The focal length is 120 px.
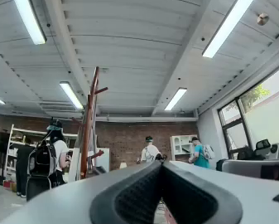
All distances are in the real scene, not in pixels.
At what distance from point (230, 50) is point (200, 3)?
125.0cm

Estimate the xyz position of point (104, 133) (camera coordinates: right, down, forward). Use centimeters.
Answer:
(-126.5, 77.7, 443.7)

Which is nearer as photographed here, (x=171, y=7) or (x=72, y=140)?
(x=171, y=7)

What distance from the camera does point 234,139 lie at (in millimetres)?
3279

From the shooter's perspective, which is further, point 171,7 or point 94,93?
point 171,7

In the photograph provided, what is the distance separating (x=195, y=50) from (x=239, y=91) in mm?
1970

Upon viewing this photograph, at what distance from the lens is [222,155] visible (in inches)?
132.91

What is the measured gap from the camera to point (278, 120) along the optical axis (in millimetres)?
1883

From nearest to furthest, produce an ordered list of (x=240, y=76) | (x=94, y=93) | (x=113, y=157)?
1. (x=94, y=93)
2. (x=240, y=76)
3. (x=113, y=157)

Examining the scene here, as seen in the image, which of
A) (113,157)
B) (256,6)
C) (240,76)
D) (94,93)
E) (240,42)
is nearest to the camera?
(94,93)

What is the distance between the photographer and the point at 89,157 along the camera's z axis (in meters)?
0.649

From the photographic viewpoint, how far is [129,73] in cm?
272.5

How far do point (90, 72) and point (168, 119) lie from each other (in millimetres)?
3110

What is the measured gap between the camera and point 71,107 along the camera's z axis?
4.066 m

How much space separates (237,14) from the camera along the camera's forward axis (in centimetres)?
96.8

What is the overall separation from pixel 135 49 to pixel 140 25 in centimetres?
50.5

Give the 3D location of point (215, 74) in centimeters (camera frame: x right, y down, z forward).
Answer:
(186.1, -93.0, 262.6)

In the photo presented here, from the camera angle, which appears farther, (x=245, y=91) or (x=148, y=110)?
(x=148, y=110)

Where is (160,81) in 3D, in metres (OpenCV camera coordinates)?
(0.521, -0.771, 2.990)

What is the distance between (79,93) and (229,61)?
3.998 meters

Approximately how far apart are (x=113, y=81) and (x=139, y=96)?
3.323 ft

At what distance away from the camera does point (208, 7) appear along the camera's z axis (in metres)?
1.106

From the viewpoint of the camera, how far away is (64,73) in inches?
105.76
